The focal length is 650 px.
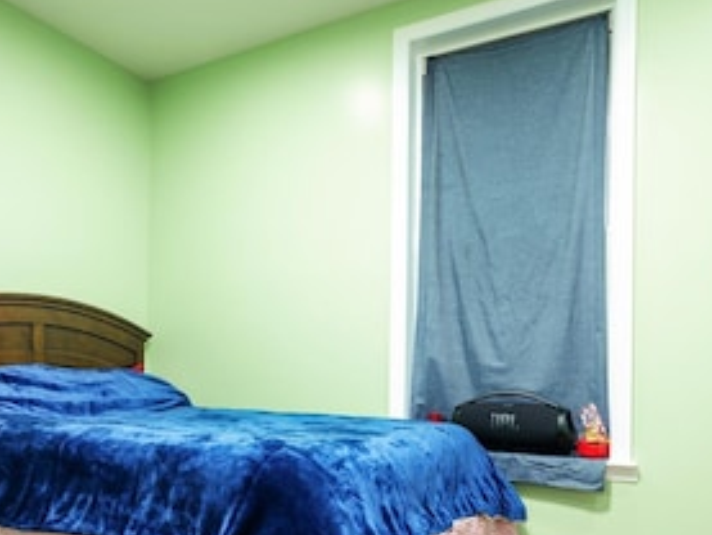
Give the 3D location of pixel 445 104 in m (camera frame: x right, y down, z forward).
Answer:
(0.35, -0.68, 3.11)

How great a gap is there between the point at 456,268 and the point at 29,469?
1926 millimetres

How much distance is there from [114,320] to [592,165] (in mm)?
2359

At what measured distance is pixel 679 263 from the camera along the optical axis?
2.61 meters

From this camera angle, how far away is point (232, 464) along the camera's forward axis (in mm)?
1520

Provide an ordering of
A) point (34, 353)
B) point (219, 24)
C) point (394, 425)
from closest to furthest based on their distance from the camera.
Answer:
point (394, 425) → point (34, 353) → point (219, 24)

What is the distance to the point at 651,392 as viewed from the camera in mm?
2573

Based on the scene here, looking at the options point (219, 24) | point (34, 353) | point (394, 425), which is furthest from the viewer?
point (219, 24)

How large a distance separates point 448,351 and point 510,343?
0.26 meters

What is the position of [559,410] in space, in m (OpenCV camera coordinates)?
(0.76, 0.58, 2.63)

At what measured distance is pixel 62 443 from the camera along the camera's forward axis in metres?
1.76

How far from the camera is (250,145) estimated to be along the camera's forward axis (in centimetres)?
352

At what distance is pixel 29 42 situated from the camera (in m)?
3.15

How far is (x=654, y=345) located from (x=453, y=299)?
0.77 meters

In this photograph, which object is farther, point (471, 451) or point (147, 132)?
point (147, 132)

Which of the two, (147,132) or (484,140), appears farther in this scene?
(147,132)

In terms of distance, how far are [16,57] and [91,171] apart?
63cm

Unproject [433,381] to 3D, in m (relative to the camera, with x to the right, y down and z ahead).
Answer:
(0.32, 0.52, 2.92)

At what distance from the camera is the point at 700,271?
258cm

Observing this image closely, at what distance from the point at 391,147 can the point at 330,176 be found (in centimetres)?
33

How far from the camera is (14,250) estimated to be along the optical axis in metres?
2.91

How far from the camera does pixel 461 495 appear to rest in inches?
82.3

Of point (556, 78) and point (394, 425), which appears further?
point (556, 78)
